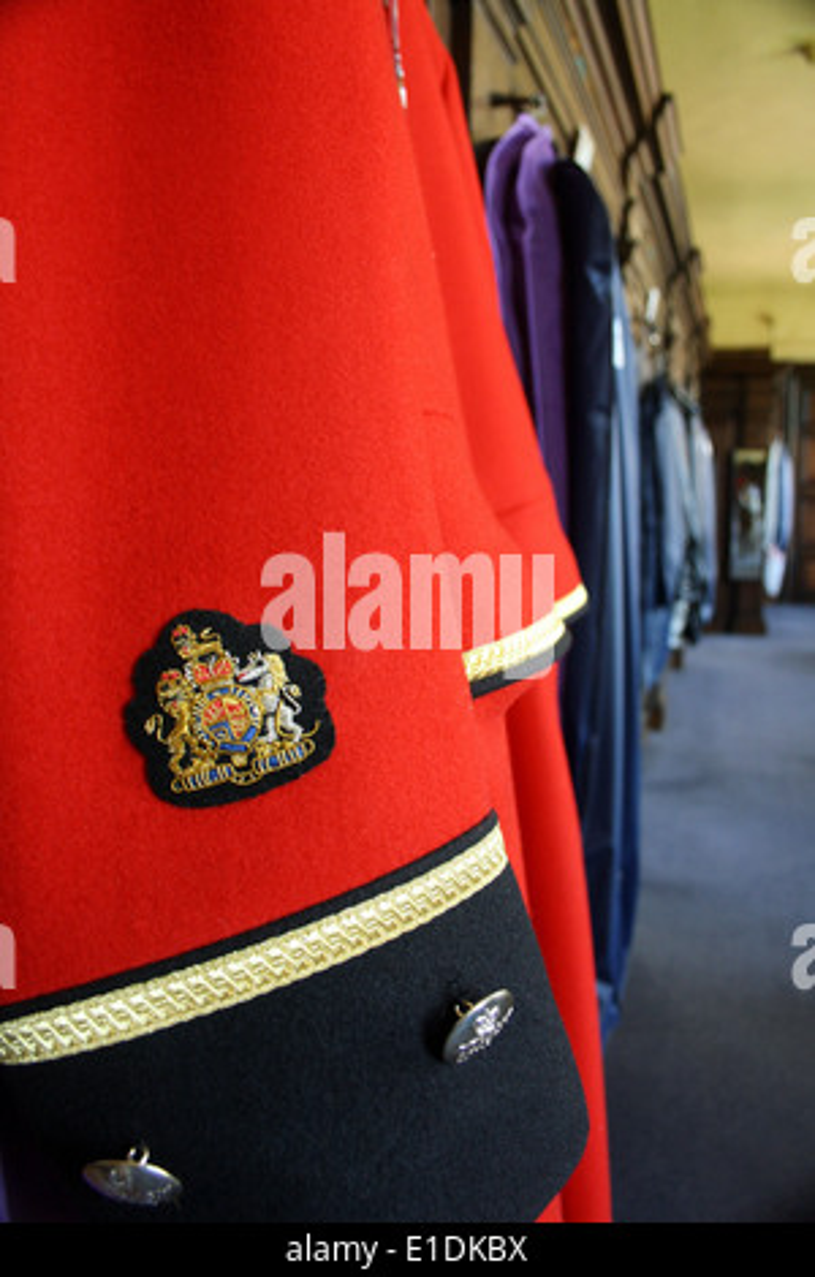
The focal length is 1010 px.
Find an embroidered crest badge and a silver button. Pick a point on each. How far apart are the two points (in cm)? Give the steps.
Embroidered crest badge: pixel (226, 713), depth ≈ 26.3 cm
Silver button: pixel (131, 1180), depth ≈ 26.7 cm
Offset in the image plane ≈ 12.7 cm
Depth offset = 26.7 - 26.3 = 0.4 cm
Total distance = √(offset in the image plane² + depth offset²) = √(12.7² + 0.4²) = 12.7 cm
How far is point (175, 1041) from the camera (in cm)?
26.4
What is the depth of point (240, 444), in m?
0.269
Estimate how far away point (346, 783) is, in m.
0.275
